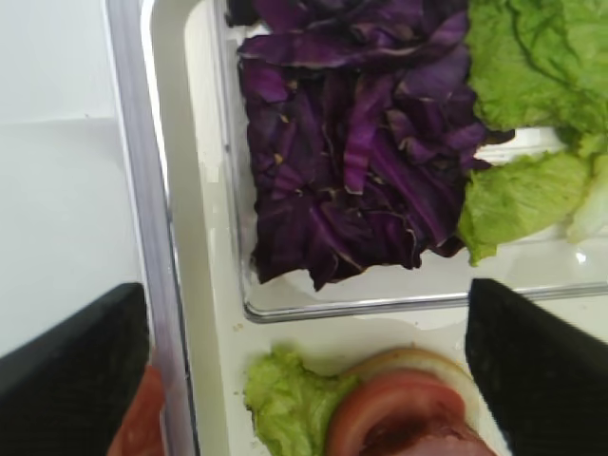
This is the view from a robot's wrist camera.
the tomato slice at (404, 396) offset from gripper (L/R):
right 4.1 cm
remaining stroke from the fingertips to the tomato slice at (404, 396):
5.1 cm
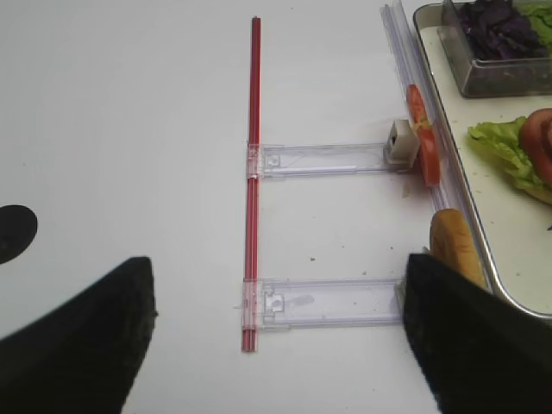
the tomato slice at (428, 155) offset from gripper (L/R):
right 12.0 cm
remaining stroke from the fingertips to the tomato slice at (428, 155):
21.6 cm
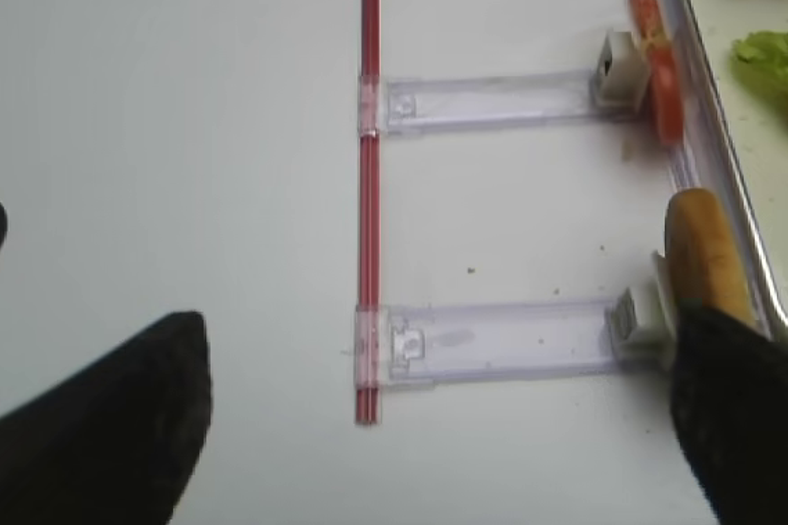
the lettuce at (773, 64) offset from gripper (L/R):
right 17.9 cm
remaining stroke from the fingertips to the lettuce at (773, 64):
25.8 cm
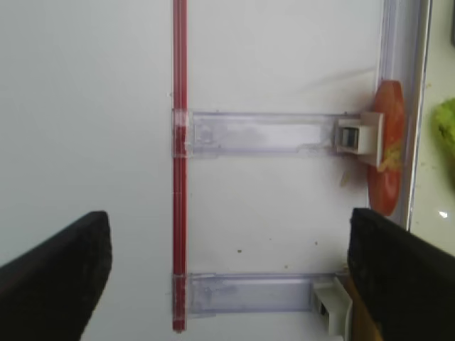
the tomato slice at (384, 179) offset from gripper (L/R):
right 10.6 cm
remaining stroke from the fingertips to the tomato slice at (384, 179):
11.1 cm
